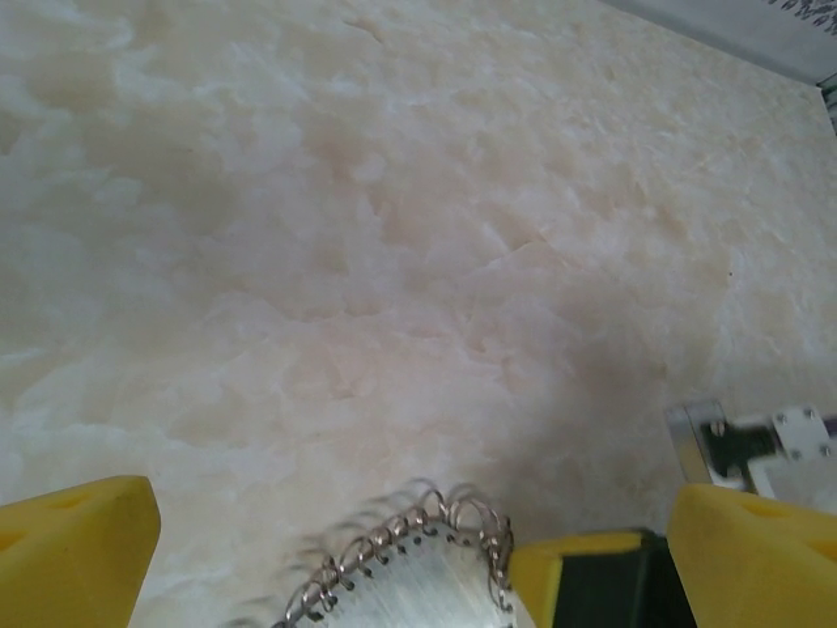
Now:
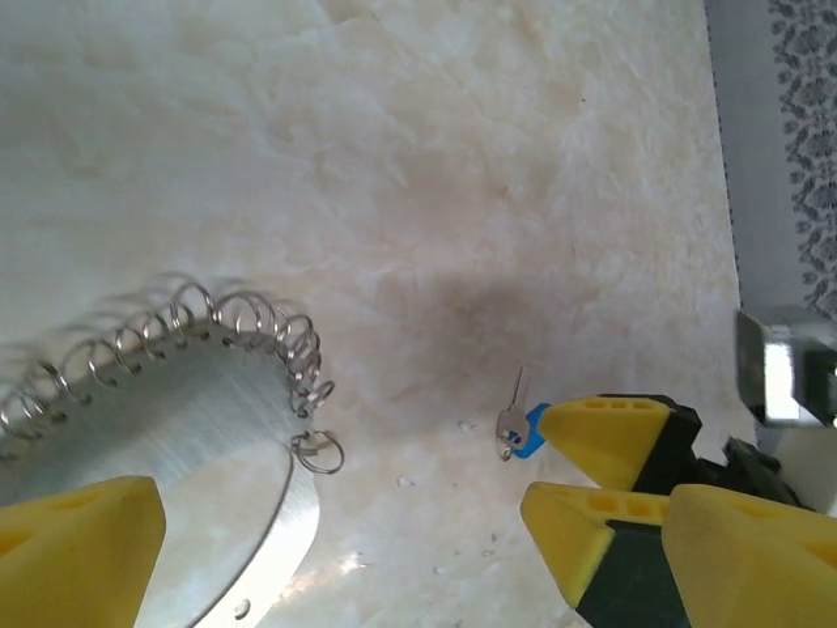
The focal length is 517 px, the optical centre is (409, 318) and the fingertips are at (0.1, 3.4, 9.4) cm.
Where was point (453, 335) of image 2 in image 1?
[627, 513]
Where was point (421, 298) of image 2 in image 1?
[595, 479]
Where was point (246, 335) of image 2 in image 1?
[464, 532]
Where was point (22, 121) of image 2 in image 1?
[309, 362]
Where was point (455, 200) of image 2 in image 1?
[620, 385]
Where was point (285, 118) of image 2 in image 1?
[479, 333]
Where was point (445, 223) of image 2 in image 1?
[612, 406]
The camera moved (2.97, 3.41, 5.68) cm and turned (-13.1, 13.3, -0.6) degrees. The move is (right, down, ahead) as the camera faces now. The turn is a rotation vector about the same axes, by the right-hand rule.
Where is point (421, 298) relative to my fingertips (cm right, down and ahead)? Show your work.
In image 1: (595, 479)
Lens distortion: small
Without the rotation = (595, 479) rotated by (13.1, -13.3, 0.6) degrees = (462, 352)
Parallax in y = 352 - 298 = 54 px
Pixels from centre = 352 - 318 = 34 px
Depth = (focal length * move down - pixels from centre * move ahead) / parallax = (517 * 3.41 - 34 * 5.68) / 54 = (1762.97 - 193.12) / 54 = 1569.85 / 54 = 29.1 cm
Right of the camera = (x - centre x) * depth / focal length = (421 - 409) * 29.1 / 517 = 0.7 cm
Down from the camera = (y - centre y) * depth / focal length = (298 - 318) * 29.1 / 517 = -1.1 cm
Offset = (right, down, depth) - fingertips = (0.7, -1.1, 29.1) - (0.1, 3.4, 9.4) = (0.6, -4.5, 19.7) cm
Would closing now pinch that exact spot? no
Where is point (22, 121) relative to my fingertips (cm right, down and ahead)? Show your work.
In image 1: (309, 362)
Lens distortion: small
Without the rotation = (309, 362) rotated by (13.1, -13.3, 0.6) degrees = (175, 240)
Parallax in x = 175 - 22 = 153 px
Pixels from centre = 175 - 409 = -234 px
Depth = (focal length * move right - pixels from centre * move ahead) / parallax = (517 * 2.97 - (-234) * 5.68) / 153 = (1535.49 - (-1329.12)) / 153 = 2864.61 / 153 = 18.7 cm
Right of the camera ≈ -14.2 cm
Down from the camera ≈ -7.3 cm
Offset = (right, down, depth) - fingertips = (-14.2, -7.3, 18.7) - (0.1, 3.4, 9.4) = (-14.3, -10.7, 9.3) cm
Would closing now pinch that exact spot? no
